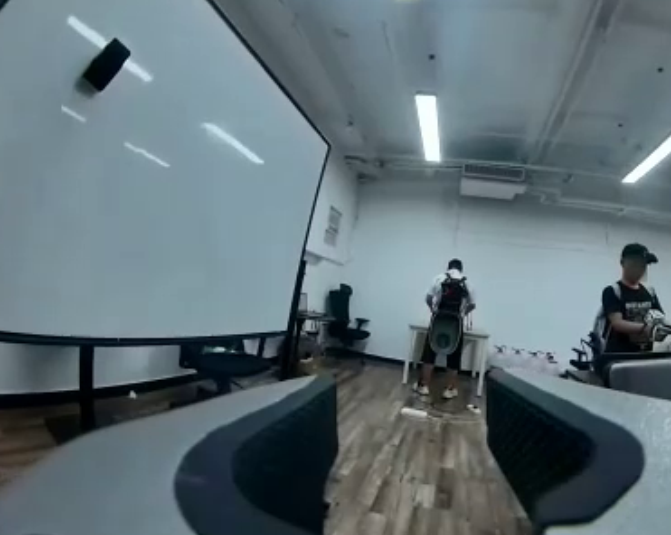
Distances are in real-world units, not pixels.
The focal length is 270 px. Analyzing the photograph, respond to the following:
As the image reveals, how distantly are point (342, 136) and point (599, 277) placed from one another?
473.5 cm

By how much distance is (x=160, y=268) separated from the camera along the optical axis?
715 mm

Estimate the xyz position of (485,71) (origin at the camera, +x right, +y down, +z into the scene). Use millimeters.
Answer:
(1497, -2126, 2188)

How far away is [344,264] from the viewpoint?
16.100 feet

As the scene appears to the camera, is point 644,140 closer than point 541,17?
No

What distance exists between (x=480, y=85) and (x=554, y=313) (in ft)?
11.825

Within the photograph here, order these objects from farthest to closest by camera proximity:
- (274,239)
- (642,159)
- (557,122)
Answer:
(557,122)
(642,159)
(274,239)

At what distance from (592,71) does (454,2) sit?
1.592 metres

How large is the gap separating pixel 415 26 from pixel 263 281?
262.1 centimetres

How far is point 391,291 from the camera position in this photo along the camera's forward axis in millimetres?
4533

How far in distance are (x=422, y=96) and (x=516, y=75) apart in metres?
1.196

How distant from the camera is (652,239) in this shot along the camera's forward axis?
2.733 meters

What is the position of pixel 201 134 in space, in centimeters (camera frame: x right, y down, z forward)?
(-39.9, -36.5, 73.5)

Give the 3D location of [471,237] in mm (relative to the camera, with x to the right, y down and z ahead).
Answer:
(2225, -481, 4126)

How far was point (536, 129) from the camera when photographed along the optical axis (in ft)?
9.013

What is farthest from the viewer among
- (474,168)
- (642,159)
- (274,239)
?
(474,168)

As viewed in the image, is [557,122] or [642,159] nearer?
[642,159]

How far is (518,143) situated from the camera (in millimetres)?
3162

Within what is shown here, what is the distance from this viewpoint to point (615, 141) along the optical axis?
2360mm

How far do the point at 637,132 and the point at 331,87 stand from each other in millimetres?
4229

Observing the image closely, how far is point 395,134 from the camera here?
12.120 feet

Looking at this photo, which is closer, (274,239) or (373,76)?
(274,239)

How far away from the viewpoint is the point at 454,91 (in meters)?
2.607
